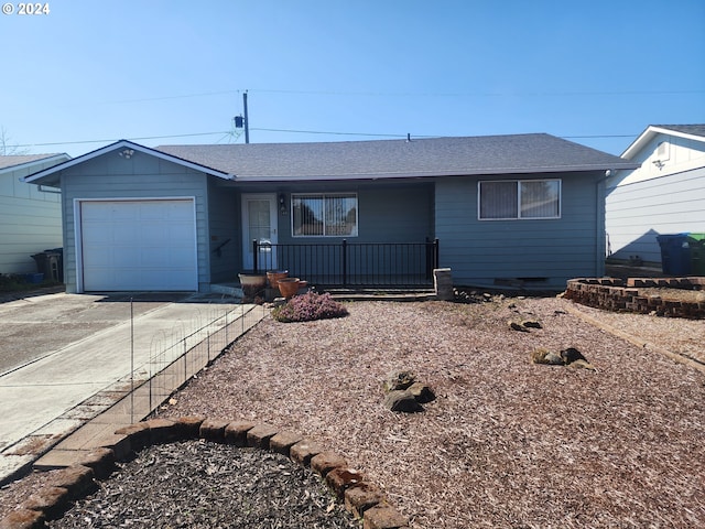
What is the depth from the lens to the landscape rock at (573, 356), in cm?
457.4
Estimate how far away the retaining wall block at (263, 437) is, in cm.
295.4
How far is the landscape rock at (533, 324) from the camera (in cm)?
630.9
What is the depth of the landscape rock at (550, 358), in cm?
457.8
